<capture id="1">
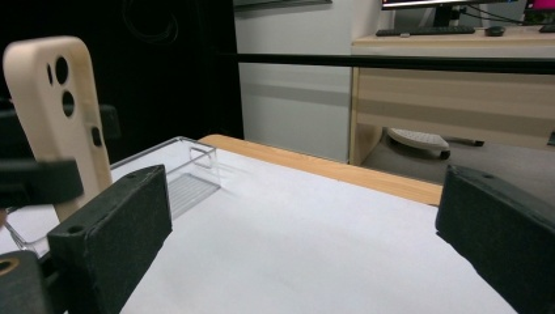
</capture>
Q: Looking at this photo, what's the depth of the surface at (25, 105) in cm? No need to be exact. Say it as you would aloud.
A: Thirteen centimetres.
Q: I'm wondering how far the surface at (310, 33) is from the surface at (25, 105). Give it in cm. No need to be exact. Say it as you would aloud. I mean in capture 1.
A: One hundred forty-six centimetres.
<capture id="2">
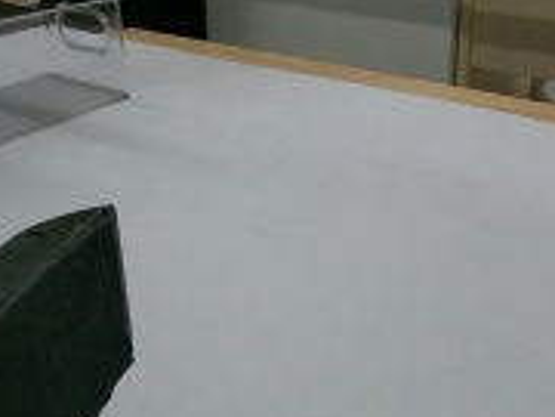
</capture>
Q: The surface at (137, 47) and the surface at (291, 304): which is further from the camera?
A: The surface at (137, 47).
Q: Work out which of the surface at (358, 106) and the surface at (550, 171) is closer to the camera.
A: The surface at (550, 171).
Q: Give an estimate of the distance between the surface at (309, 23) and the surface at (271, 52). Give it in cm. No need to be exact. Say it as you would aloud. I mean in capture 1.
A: Twenty-eight centimetres.
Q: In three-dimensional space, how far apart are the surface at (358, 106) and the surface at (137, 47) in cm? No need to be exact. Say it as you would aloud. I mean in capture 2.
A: Twenty-five centimetres.
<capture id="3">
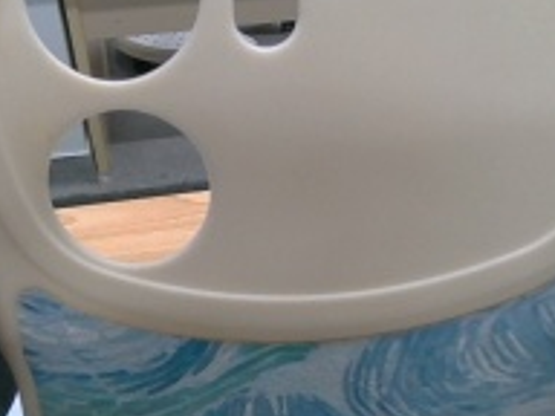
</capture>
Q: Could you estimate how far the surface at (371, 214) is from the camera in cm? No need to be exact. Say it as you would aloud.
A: Seven centimetres.
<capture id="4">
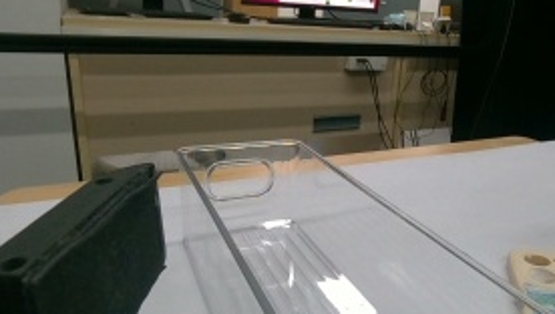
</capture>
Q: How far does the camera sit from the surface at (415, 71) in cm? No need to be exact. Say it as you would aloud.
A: One hundred seventy-eight centimetres.
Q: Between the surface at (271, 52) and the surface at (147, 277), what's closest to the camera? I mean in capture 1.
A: The surface at (147, 277).
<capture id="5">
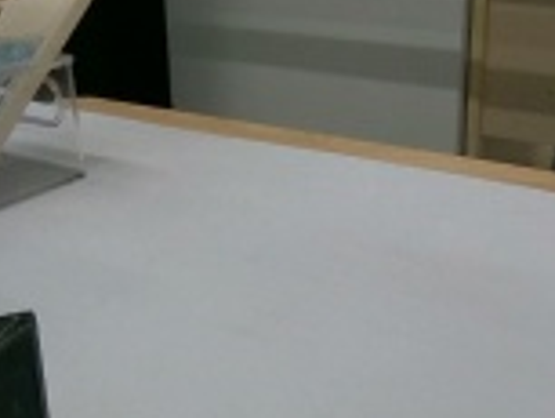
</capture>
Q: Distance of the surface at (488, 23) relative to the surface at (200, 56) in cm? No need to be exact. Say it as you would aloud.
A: Sixty-nine centimetres.
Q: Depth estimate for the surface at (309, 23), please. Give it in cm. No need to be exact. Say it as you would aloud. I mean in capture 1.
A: One hundred forty-two centimetres.
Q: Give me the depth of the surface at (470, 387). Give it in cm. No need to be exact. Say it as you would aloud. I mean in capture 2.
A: Twenty-two centimetres.
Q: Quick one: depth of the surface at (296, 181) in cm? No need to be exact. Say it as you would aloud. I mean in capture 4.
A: Thirty-four centimetres.
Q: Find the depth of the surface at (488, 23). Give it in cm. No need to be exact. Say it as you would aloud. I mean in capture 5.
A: One hundred fifty-one centimetres.
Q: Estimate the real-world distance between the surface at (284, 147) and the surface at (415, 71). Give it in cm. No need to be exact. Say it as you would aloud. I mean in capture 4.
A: One hundred fifty-nine centimetres.
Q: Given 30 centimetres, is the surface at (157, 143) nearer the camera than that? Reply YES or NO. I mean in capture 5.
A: NO.
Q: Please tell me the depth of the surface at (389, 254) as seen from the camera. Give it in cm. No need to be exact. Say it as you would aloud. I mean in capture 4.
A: Twenty-five centimetres.
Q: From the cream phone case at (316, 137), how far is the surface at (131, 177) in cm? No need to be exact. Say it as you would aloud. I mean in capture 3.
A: One hundred forty-four centimetres.
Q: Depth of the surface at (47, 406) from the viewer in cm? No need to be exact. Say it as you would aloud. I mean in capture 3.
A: Seven centimetres.
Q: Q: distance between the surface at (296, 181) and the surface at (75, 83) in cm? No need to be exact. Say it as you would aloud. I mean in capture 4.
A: One hundred twenty-two centimetres.
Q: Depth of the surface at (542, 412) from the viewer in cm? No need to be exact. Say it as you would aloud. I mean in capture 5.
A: Twenty-six centimetres.
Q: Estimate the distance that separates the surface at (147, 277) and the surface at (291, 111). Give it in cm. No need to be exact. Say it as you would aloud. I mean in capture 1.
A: One hundred forty-seven centimetres.
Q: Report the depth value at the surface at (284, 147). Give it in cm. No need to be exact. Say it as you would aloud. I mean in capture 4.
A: Thirty-four centimetres.
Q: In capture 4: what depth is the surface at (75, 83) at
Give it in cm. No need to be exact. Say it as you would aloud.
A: One hundred thirty-six centimetres.
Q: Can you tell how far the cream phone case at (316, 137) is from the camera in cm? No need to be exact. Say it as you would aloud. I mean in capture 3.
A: Seven centimetres.
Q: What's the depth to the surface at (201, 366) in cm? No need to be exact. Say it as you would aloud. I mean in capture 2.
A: Twenty-five centimetres.
